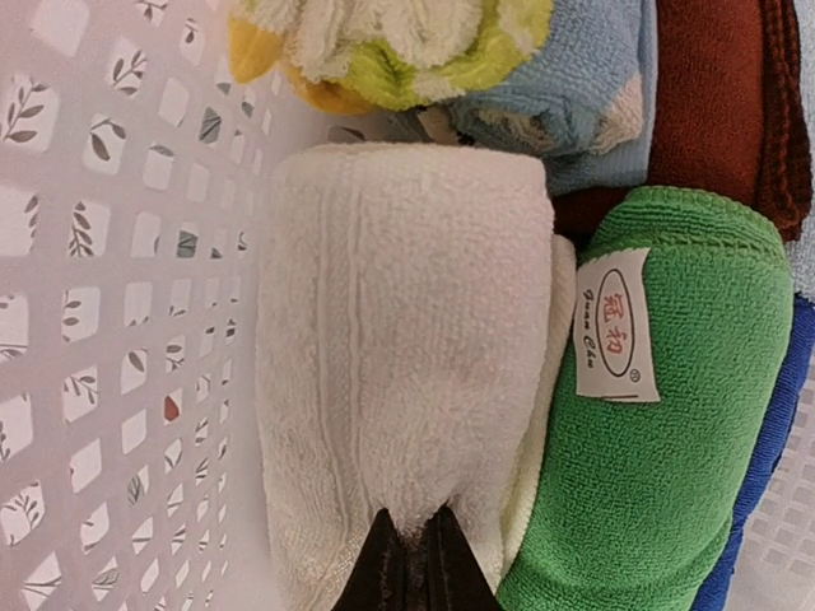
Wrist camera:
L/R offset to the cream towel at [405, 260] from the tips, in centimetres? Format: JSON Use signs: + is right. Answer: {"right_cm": -0.2}
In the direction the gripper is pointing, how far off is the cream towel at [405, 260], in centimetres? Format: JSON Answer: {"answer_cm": 1.3}
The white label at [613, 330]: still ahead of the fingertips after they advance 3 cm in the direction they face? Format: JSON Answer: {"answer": false}
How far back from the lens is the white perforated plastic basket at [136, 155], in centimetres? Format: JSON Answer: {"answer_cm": 4.8}
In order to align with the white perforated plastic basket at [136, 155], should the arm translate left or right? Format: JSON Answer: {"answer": "left"}
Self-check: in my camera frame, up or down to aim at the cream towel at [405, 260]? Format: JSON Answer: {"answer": "up"}
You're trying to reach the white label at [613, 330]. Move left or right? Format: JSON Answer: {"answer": "right"}
